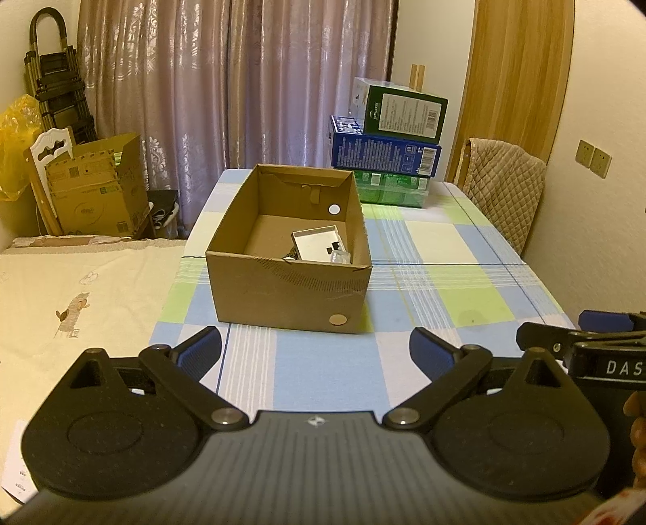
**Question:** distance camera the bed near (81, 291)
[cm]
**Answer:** 78.4 cm

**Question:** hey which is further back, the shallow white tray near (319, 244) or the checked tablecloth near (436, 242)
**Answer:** the checked tablecloth

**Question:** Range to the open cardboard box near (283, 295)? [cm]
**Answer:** 39.4 cm

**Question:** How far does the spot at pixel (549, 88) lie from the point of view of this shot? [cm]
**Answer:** 74.3 cm

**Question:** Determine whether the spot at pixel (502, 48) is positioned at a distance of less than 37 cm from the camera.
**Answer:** nope

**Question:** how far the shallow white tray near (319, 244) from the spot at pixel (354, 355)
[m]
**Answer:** 0.201 m

